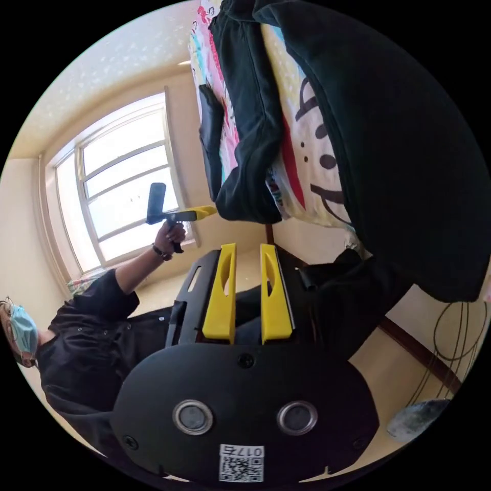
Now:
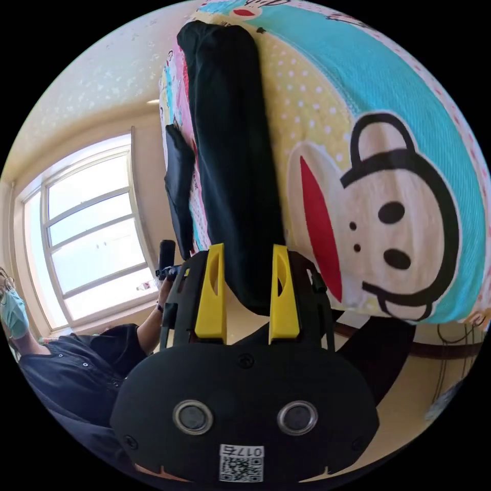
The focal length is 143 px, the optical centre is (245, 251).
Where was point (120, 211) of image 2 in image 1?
[156, 162]
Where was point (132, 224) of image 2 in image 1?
[168, 173]
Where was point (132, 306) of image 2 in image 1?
hidden
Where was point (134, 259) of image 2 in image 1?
[168, 204]
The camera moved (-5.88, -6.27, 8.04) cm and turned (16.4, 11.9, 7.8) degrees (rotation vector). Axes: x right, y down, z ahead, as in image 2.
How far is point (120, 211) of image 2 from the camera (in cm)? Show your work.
Same point in image 1: (156, 162)
Lens distortion: too large to triangulate
Estimated depth ≈ 88.7 cm
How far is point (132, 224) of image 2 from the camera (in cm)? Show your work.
Same point in image 1: (168, 173)
Lens distortion: too large to triangulate
Estimated depth ≈ 94.4 cm
